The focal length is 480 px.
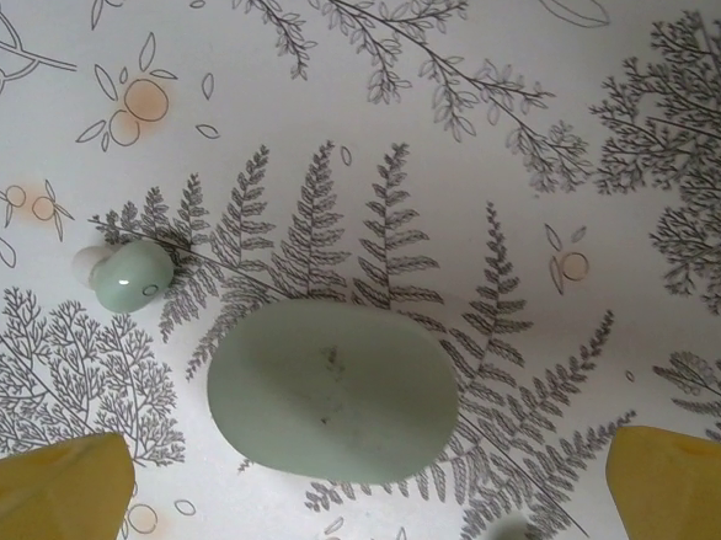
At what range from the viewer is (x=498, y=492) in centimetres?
13.4

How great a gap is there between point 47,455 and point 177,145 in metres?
0.085

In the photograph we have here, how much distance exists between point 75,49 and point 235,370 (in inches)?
3.97

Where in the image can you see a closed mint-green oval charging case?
(334, 390)

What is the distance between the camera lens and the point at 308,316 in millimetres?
127

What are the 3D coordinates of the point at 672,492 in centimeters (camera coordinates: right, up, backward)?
(5.0, -3.6, -7.6)

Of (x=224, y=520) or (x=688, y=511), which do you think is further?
(x=224, y=520)

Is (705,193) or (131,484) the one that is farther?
(705,193)

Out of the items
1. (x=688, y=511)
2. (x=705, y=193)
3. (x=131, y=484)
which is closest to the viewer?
(x=688, y=511)

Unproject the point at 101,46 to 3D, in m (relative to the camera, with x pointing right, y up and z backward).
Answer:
(-0.073, 0.063, -0.134)

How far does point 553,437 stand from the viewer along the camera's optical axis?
0.132 metres

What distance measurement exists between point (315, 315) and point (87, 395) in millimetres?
75

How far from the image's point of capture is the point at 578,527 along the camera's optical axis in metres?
0.133

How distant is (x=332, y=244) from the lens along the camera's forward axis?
133 mm

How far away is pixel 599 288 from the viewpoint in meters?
0.128

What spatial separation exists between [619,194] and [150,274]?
0.129 metres

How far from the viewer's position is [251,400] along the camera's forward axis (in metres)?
0.120

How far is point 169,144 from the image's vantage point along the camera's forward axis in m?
0.134
